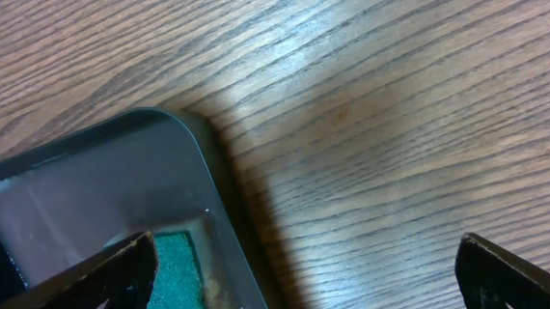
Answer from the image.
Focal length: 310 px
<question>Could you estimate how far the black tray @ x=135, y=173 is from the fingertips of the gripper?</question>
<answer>14.9 cm</answer>
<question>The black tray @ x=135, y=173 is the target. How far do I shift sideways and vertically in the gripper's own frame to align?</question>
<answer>left: 10.8 cm, down: 3.4 cm</answer>
